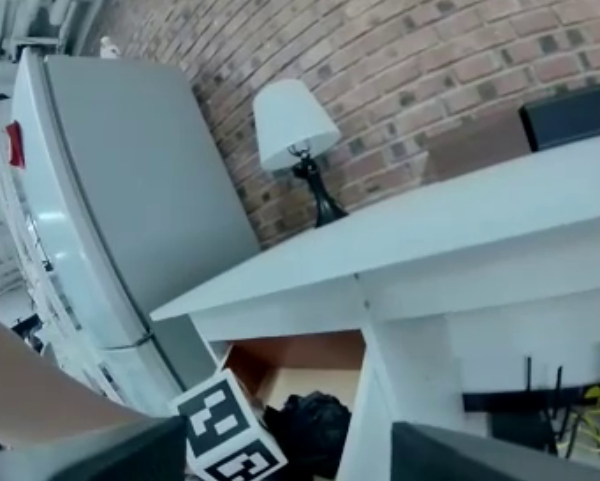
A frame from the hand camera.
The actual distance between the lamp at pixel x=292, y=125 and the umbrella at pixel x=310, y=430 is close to 58.6cm.
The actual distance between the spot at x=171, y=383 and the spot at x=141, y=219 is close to 41.4cm.
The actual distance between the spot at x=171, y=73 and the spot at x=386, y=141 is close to 77.1cm.
